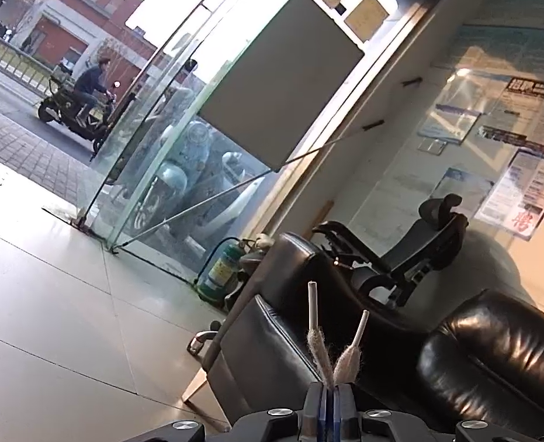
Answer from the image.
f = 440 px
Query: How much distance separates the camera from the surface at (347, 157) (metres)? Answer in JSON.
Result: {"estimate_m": 2.34}
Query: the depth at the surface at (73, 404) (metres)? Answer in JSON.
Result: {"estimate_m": 0.80}
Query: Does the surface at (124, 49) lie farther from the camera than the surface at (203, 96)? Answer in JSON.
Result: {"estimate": true}
